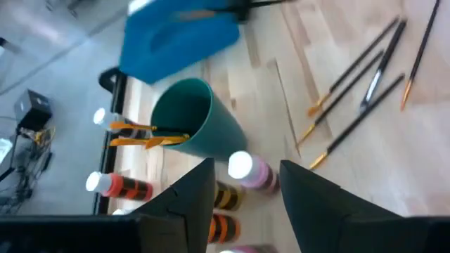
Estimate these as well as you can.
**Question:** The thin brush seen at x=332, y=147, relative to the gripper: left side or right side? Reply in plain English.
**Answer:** The side of the gripper that the thin brush seen at x=332, y=147 is on is the right.

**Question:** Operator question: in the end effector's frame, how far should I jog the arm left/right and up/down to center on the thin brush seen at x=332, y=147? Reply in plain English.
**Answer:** To center the thin brush seen at x=332, y=147 on the tool axis, the gripper moves 117 millimeters right and 61 millimeters down.

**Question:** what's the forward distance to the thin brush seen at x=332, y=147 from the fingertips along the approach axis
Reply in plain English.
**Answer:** In the pointing direction, the distance still to close between the jaws and the thin brush seen at x=332, y=147 is 155 millimeters.

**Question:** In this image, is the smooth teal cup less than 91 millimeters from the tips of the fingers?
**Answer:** Nope

